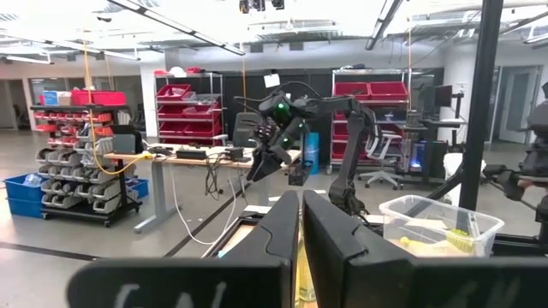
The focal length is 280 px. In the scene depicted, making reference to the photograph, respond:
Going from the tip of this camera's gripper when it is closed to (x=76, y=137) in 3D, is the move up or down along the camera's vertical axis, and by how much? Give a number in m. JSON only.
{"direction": "up", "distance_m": 0.210}

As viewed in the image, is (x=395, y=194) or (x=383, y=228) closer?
(x=383, y=228)

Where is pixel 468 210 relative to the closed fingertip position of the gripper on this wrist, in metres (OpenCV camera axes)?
(0.516, 0.129, 0.640)

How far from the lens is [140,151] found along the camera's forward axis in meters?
2.624

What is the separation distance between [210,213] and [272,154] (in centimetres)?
264.0

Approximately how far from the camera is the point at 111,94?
9.005ft

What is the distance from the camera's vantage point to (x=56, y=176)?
284.3 centimetres

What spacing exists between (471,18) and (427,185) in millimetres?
2801

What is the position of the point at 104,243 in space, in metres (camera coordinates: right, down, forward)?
(-1.549, 0.785, 2.482)

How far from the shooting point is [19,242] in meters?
2.484

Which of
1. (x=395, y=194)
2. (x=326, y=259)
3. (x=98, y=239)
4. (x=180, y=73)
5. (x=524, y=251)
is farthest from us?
(x=180, y=73)

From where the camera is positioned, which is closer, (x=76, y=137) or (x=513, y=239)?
(x=513, y=239)

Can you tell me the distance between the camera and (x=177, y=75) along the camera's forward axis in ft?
16.614

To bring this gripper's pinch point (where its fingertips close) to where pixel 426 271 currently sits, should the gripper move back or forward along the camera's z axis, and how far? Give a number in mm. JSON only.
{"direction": "back", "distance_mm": 75}

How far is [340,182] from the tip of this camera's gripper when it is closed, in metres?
0.838

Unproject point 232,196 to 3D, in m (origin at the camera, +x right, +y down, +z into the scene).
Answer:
(-0.578, 0.524, 3.664)

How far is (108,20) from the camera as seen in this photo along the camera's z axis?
498.8cm

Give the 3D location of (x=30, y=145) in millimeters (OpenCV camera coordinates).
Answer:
(-4657, -221, 5193)

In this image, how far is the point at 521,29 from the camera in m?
5.037

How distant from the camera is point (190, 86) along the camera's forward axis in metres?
5.047

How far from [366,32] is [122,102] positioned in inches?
165.46

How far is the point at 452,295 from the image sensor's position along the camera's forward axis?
0.114ft

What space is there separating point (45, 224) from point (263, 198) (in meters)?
2.286

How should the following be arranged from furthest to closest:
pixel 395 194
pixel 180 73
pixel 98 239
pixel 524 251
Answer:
pixel 180 73
pixel 395 194
pixel 98 239
pixel 524 251

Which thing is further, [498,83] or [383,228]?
[498,83]

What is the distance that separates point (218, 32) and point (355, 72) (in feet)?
8.622

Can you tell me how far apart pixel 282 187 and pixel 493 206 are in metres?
2.593
